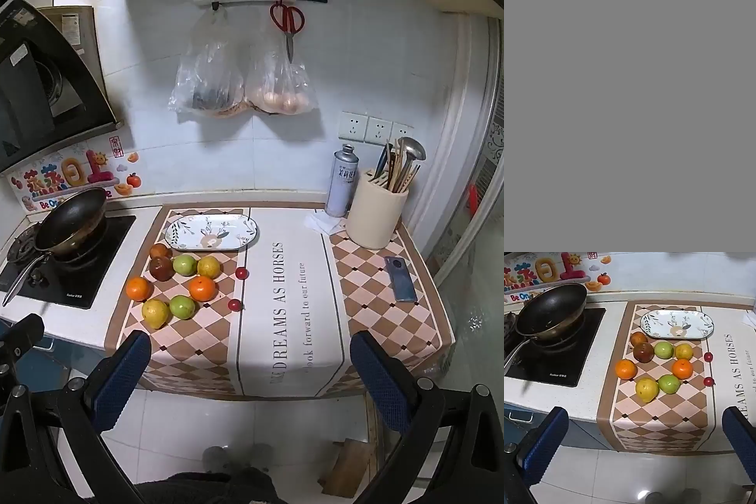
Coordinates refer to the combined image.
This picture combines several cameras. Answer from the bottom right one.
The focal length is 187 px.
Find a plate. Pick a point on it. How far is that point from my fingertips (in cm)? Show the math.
Where the fingertips would meet: pixel (644, 401), depth ≈ 13.1 cm
Plate: pixel (677, 324), depth ≈ 70.5 cm
Forward = object depth − fingertip depth = 70.5 − 13.1 = 57.4 cm
Right of the fingertips ≈ 12.4 cm
Down from the fingertips ≈ -14.5 cm
Total distance = √(forward² + right² + down²) = √(57.4² + 12.4² + (-14.5)²) = 60.5 cm
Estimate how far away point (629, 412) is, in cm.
49.9
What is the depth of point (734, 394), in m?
0.508
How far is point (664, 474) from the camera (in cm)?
100.1
